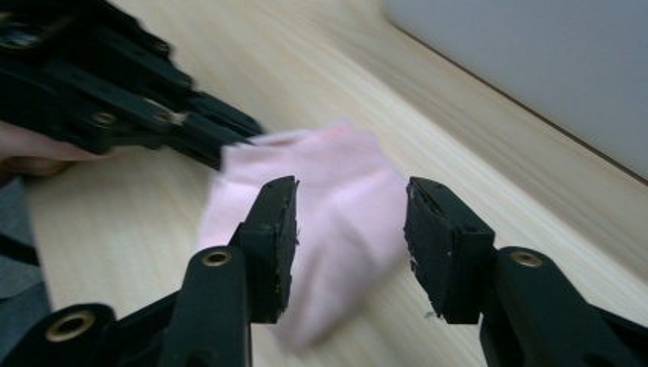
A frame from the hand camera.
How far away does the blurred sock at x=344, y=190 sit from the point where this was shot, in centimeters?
15.0
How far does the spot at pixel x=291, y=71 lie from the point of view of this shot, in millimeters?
221
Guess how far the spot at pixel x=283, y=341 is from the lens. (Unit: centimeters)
13.7
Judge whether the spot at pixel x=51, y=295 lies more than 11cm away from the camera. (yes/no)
yes
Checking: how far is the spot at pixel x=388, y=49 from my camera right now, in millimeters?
220
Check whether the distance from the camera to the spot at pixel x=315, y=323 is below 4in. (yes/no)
no
